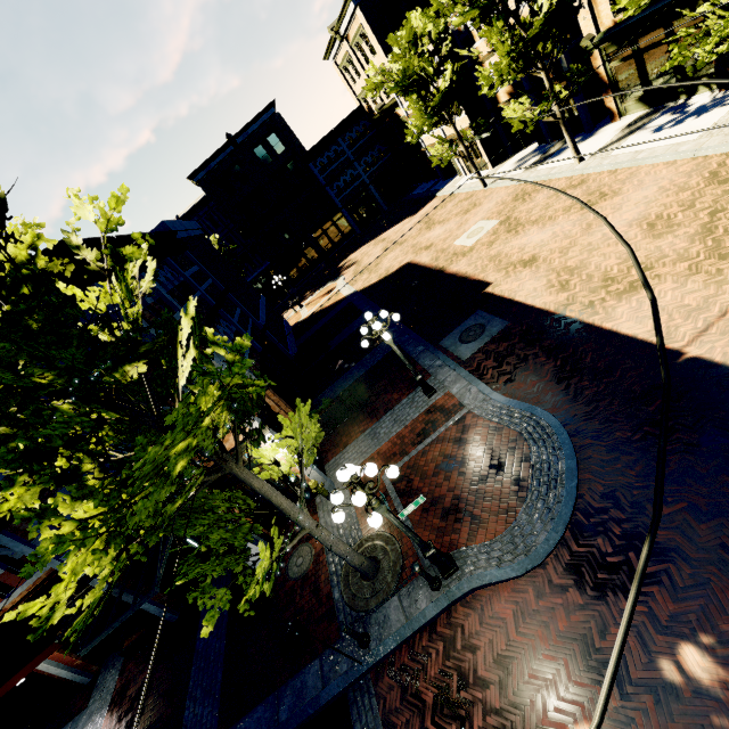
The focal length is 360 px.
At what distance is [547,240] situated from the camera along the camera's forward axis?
15008 mm

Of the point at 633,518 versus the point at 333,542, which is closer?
the point at 633,518

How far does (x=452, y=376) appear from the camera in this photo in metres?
12.3

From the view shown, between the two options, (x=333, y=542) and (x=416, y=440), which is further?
(x=416, y=440)

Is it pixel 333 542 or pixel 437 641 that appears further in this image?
pixel 333 542

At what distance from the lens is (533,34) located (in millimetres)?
14398

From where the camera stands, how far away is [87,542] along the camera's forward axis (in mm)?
4254

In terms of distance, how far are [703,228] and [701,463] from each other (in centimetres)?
761

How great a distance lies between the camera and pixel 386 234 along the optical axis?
110 feet

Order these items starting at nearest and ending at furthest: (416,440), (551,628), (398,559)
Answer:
(551,628), (398,559), (416,440)

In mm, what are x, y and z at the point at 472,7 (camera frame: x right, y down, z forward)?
(4379, -14527, 14828)

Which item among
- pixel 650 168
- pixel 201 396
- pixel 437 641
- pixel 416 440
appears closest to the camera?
pixel 201 396

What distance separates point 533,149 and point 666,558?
84.6 feet

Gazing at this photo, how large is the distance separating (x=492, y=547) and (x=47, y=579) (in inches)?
525

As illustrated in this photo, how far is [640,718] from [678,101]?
22.2m

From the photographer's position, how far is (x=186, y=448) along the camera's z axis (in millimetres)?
5348

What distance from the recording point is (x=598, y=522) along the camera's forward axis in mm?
6773

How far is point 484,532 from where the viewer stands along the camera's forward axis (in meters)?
7.91

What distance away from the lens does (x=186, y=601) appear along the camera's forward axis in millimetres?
12562

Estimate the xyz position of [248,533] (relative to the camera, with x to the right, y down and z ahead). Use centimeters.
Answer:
(-212, 311, 669)

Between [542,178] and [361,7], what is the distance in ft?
67.5

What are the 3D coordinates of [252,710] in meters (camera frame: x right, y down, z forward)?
(-2.54, 7.82, 8.25)

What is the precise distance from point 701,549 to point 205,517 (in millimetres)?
8349
